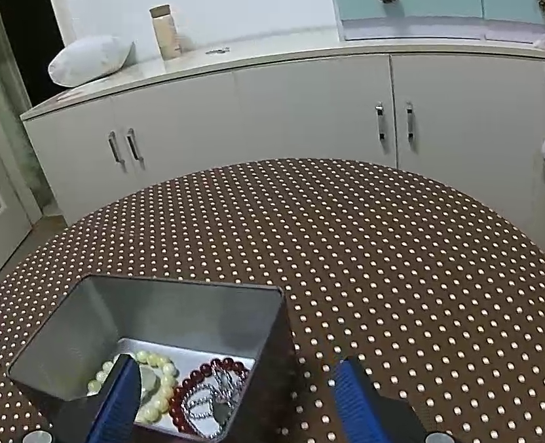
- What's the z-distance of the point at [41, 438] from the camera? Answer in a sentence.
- Relative to the camera, the point at [41, 438] sits at a depth of 6.4 cm.
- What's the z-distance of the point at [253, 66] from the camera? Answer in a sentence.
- Relative to the camera, the point at [253, 66] sits at a depth of 92.3 cm.
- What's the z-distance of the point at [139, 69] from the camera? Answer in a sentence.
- Relative to the camera, the point at [139, 69] sits at a depth of 126.4 cm.
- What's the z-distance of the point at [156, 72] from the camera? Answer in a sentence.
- Relative to the camera, the point at [156, 72] sits at a depth of 104.7 cm.
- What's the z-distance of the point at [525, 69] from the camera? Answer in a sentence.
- Relative to the camera, the point at [525, 69] sits at a depth of 75.6 cm.
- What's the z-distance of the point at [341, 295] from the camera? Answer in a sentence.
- Relative to the camera, the point at [341, 295] sits at a depth of 29.1 cm.
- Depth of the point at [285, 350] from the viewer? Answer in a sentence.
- From the look of it, the point at [285, 350] is 20.4 cm from the camera.
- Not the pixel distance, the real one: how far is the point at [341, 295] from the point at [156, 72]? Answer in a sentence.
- Taking depth into account, the point at [341, 295] and the point at [156, 72] are 96.6 cm apart.
